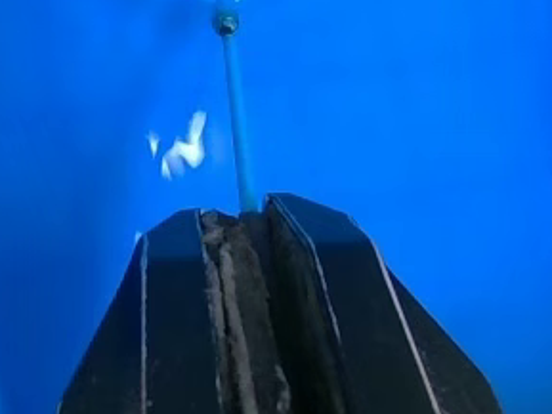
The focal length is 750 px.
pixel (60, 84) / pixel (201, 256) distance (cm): 9.0
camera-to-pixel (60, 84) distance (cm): 15.1
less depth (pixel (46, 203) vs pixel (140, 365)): pixel (140, 365)
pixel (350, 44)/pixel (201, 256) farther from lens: pixel (350, 44)
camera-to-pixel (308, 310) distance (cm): 7.0
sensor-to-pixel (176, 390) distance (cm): 6.0
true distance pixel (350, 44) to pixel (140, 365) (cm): 12.5
